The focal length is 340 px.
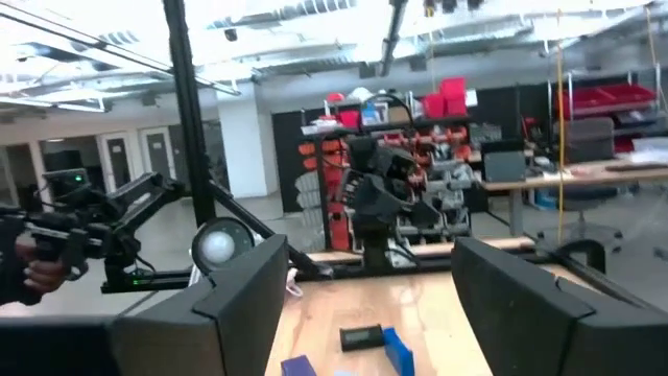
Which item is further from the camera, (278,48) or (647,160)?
(278,48)

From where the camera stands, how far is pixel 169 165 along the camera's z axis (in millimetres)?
4965

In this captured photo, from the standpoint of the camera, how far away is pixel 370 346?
0.472 m

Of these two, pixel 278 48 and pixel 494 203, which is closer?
pixel 494 203

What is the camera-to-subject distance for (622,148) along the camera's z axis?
307.1cm

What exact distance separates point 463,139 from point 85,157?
5251 mm

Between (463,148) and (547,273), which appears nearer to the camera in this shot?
(547,273)

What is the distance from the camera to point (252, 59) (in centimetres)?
486.4

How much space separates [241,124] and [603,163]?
456.6cm

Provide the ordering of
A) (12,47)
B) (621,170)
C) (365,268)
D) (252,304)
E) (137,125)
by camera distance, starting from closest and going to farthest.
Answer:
1. (252,304)
2. (365,268)
3. (621,170)
4. (12,47)
5. (137,125)

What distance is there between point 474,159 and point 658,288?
4.512ft

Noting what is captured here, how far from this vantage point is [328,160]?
2.752 m

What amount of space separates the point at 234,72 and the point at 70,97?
7.856ft

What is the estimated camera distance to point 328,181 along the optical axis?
2838 mm

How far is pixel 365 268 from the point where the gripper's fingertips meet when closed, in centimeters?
62.8

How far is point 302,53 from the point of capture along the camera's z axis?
4744 millimetres

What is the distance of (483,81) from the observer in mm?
4686

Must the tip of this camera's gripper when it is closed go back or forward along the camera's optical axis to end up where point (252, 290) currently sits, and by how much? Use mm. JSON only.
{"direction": "back", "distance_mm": 36}

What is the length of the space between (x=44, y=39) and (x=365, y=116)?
12.623ft

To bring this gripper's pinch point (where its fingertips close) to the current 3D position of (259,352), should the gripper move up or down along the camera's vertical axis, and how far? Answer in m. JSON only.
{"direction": "down", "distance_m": 0.021}

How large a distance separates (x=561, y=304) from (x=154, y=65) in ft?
17.342

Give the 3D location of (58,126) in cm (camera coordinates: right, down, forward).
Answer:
(-408.8, -92.1, 491.8)

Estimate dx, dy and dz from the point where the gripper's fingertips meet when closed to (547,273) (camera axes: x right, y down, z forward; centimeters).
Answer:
(3.8, 0.1, -3.3)

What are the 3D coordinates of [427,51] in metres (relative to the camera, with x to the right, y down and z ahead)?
(1.307, -1.944, 4.739)

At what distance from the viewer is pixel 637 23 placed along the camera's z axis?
4.264m

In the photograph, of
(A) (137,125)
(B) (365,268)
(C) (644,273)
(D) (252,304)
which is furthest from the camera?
(A) (137,125)

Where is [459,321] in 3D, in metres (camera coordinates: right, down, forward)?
(0.193, 0.204, 0.516)
